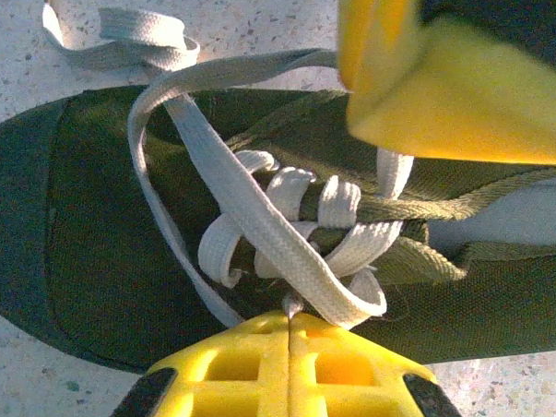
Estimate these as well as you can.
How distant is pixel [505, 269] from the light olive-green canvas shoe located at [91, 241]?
Roughly 0.131 m
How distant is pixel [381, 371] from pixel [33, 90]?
Roughly 0.186 m
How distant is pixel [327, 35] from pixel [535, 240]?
Roughly 0.122 m
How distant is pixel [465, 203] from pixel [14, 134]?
Roughly 0.145 m
